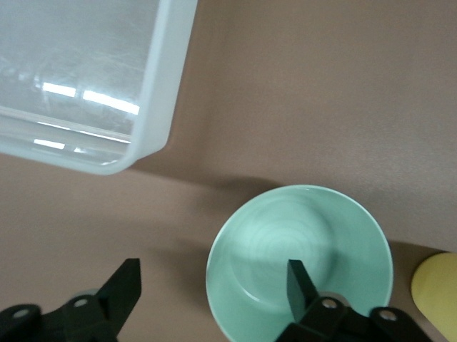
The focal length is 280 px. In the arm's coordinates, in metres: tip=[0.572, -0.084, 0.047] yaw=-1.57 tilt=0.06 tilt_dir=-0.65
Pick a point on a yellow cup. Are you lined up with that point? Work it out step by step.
Yellow cup: at (437, 292)
Going straight down, the gripper lands at: (214, 266)
Gap right in the image ≈ 0.161 m
Gap up in the image ≈ -0.028 m
Image right, in the arm's axes = (cos(yaw), sin(yaw)) = (cos(-1.57), sin(-1.57)) = (0.001, -1.000)
Image up, in the arm's axes = (-sin(yaw), cos(yaw)) = (1.000, 0.001)
Move = gap right * image right + gap up * image up = 0.161 * (0.001, -1.000) + (-0.028) * (1.000, 0.001) = (-0.028, -0.161) m
Target = tip + move = (0.572, -0.084) + (-0.028, -0.161) = (0.544, -0.245) m
Distance to move = sqrt((-0.028)^2 + (-0.161)^2) = 0.163 m
Lined up (within 0.02 m)? 0.163 >= 0.02, so no
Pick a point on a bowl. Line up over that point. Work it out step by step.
Bowl: at (300, 249)
Going straight down, the gripper lands at: (214, 266)
Gap right in the image ≈ 0.068 m
Gap up in the image ≈ -0.002 m
Image right, in the arm's axes = (cos(yaw), sin(yaw)) = (cos(-1.57), sin(-1.57)) = (0.001, -1.000)
Image up, in the arm's axes = (-sin(yaw), cos(yaw)) = (1.000, 0.001)
Move = gap right * image right + gap up * image up = 0.068 * (0.001, -1.000) + (-0.002) * (1.000, 0.001) = (-0.002, -0.068) m
Target = tip + move = (0.572, -0.084) + (-0.002, -0.068) = (0.570, -0.152) m
Distance to move = sqrt((-0.002)^2 + (-0.068)^2) = 0.068 m
Lined up before the move (within 0.02 m)? 0.068 >= 0.02, so no
